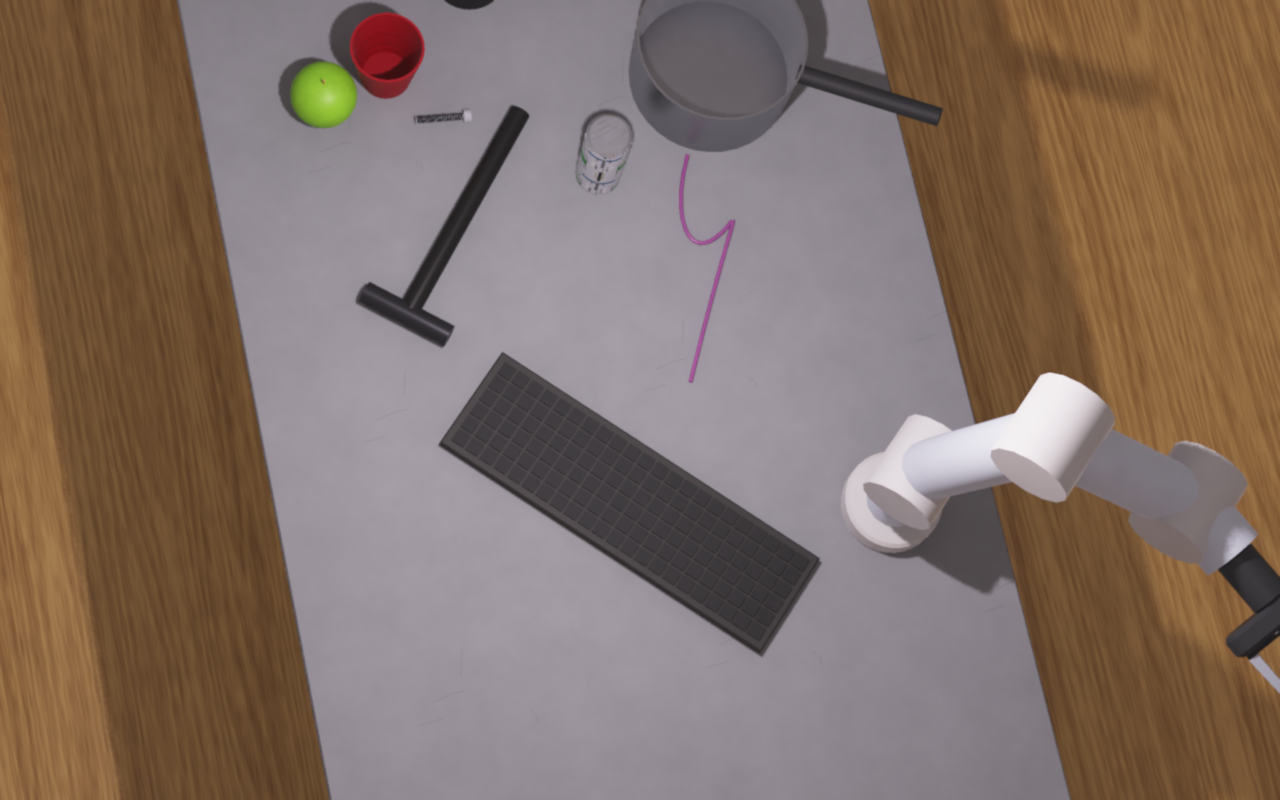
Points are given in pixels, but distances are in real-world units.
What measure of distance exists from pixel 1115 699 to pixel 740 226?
1058 millimetres

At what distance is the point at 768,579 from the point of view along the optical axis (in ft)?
10.225

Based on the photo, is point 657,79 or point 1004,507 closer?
point 657,79

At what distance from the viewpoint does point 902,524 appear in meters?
3.121

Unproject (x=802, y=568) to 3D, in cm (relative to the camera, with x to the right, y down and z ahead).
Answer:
(18.5, 19.1, 312.4)

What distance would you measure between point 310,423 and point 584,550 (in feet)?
1.125

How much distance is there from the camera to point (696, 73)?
10.758ft

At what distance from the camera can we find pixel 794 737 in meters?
3.091

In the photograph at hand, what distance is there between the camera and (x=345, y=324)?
3155 millimetres

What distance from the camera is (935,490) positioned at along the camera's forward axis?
9.601 feet

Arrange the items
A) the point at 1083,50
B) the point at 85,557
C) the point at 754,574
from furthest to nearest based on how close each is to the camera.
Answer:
the point at 1083,50, the point at 85,557, the point at 754,574

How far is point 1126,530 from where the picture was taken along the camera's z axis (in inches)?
155.64

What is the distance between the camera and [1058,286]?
4038 millimetres

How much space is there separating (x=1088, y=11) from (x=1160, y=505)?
1563 millimetres

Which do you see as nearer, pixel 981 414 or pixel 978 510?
pixel 978 510

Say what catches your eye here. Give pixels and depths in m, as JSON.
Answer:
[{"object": "hammer", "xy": [447, 241], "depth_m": 3.168}]

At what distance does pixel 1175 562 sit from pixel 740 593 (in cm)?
106.6

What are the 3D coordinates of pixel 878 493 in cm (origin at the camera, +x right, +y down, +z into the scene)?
(26.0, 10.2, 300.1)
